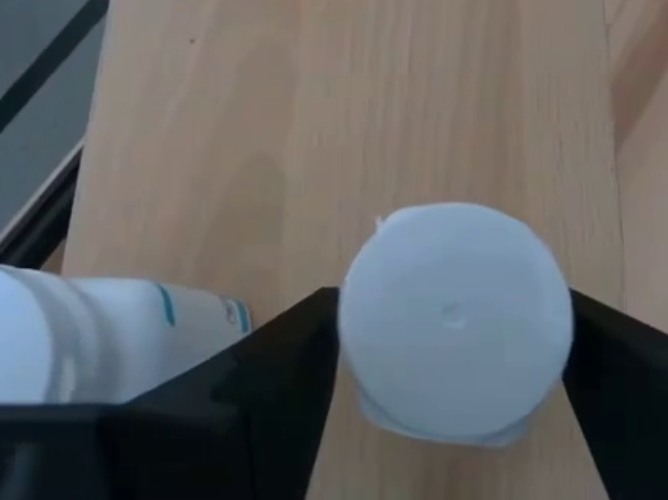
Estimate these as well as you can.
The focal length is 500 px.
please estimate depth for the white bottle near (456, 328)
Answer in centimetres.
I'd estimate 8.0 cm.
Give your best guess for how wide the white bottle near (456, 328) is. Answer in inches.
Best guess: 1.5 in.
